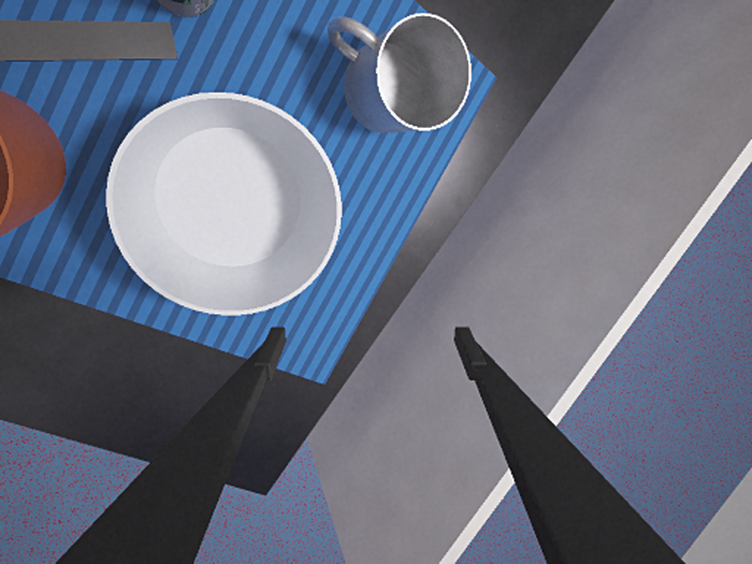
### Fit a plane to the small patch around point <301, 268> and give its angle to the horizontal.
84 degrees

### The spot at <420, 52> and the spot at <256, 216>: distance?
22.4cm

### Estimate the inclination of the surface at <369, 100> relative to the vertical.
0 degrees

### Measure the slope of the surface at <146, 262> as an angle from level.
86 degrees

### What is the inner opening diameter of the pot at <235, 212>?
16.3cm

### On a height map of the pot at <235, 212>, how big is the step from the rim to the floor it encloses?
8.2cm

